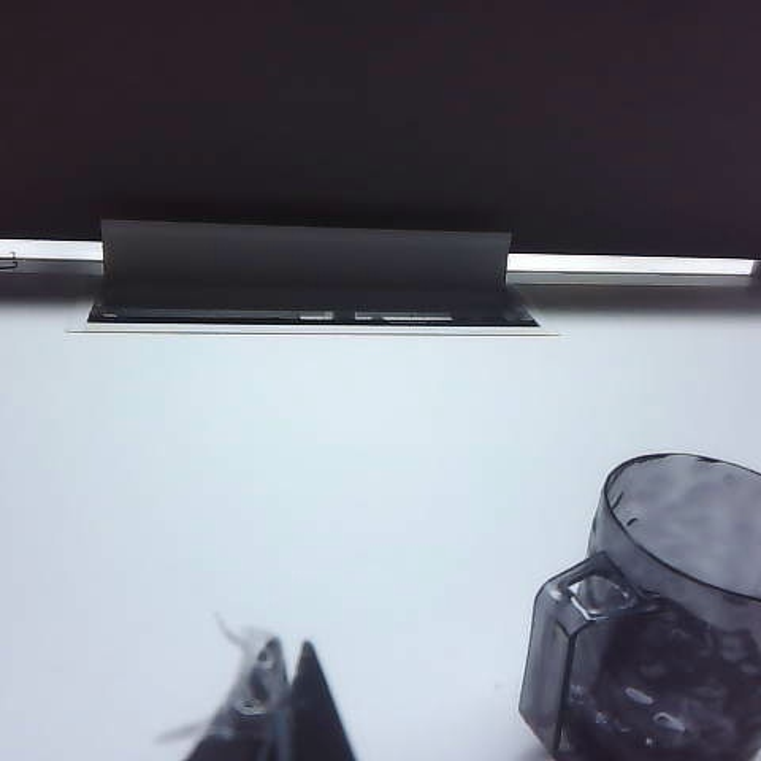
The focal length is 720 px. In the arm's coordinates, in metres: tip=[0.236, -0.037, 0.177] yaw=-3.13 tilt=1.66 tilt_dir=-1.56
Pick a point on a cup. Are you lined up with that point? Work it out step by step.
Cup: pixel (692, 612)
Where the gripper would land if it went straight down: below the image
Error right in the image: about 0.109 m
Error up in the image: about 0.095 m
Image right, in the arm's axes = (cos(yaw), sin(yaw)) = (cos(-3.13), sin(-3.13)) = (-1.000, -0.012)
Image up, in the arm's axes = (-sin(yaw), cos(yaw)) = (0.012, -1.000)
Move = error right * image right + error up * image up = 0.109 * (-1.000, -0.012) + 0.095 * (0.012, -1.000) = (-0.108, -0.096) m
Target = tip + move = (0.236, -0.037) + (-0.108, -0.096) = (0.128, -0.133) m
Length of the move = sqrt((-0.108)^2 + (-0.096)^2) = 0.144 m
Lined up (within 0.02 m)? 0.144 >= 0.02, so no
